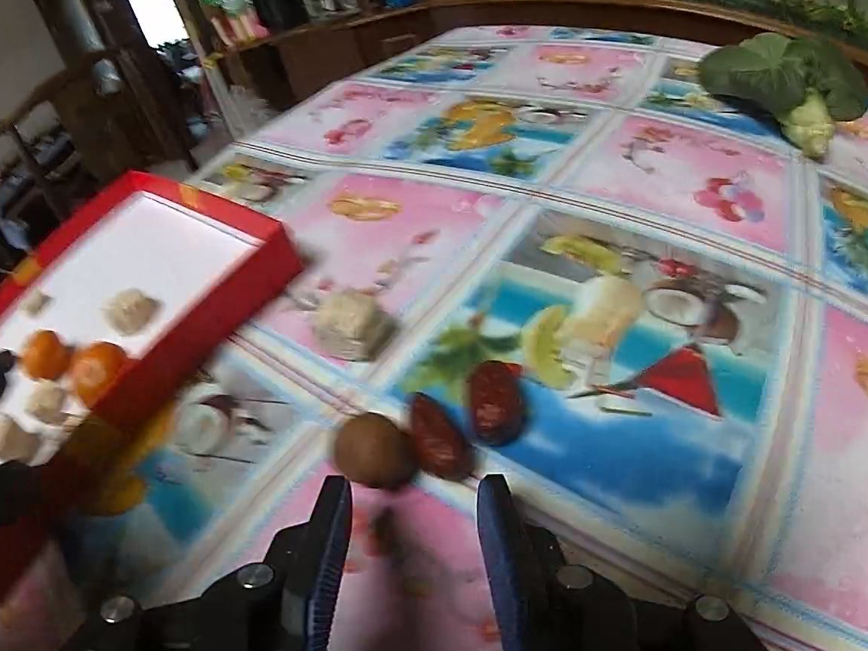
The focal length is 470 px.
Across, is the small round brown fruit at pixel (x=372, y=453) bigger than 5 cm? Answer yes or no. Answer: No.
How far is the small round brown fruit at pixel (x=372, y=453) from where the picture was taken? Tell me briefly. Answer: The depth of the small round brown fruit at pixel (x=372, y=453) is 13.4 cm.
